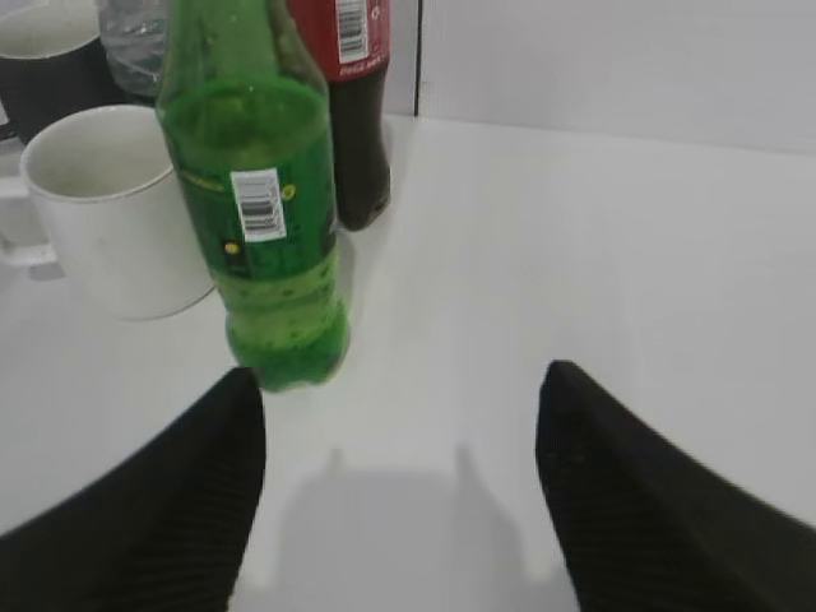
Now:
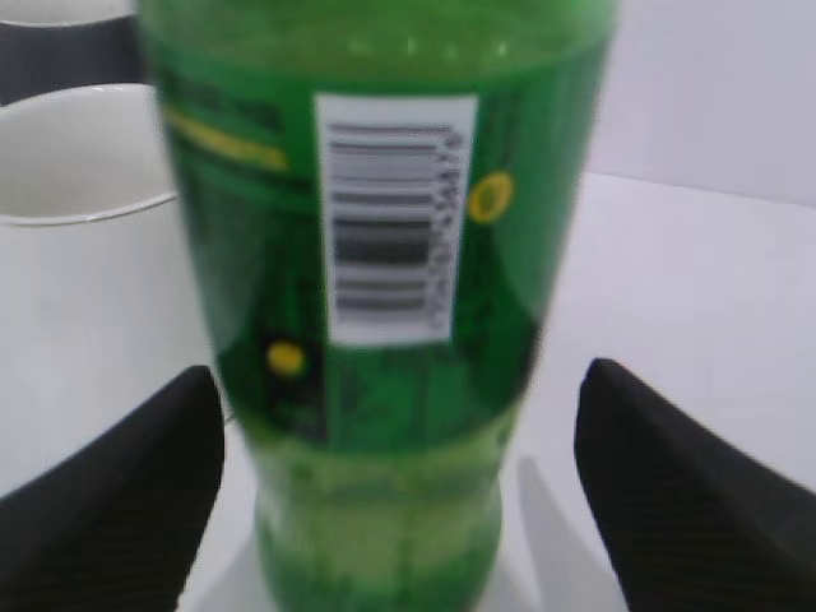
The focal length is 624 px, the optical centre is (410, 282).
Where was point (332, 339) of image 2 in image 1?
[246, 240]
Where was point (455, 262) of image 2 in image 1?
[281, 211]
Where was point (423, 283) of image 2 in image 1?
[273, 219]
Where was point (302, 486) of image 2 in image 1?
[245, 298]
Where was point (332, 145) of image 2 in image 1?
[237, 184]
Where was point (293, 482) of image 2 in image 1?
[241, 297]
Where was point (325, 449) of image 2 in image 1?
[251, 280]
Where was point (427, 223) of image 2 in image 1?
[269, 202]
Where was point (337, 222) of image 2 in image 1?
[242, 204]
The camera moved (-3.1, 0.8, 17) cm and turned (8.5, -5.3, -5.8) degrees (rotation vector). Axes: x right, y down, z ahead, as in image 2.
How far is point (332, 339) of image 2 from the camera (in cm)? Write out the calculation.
In image 1: (246, 240)
Lens distortion: small
Without the rotation = (246, 240) rotated by (-8.5, 5.3, 5.8) degrees = (307, 319)
Shift in x = 307 - 332 = -25 px
Pixels from centre = 307 - 410 = -103 px
Depth = (focal length * move right - pixels from centre * move ahead) / shift = (624 * (-3.1) - (-103) * 17) / (-25) = (-1934.4 - (-1751)) / (-25) = -183.4 / (-25) = 7.3 cm
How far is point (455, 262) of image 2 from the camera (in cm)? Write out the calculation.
In image 1: (281, 211)
Lens distortion: small
Without the rotation = (281, 211) rotated by (-8.5, 5.3, 5.8) degrees = (344, 295)
Shift in x = 344 - 455 = -111 px
Pixels from centre = 344 - 410 = -66 px
Depth = (focal length * move right - pixels from centre * move ahead) / shift = (624 * (-3.1) - (-66) * 17) / (-111) = (-1934.4 - (-1122)) / (-111) = -812.4 / (-111) = 7.3 cm
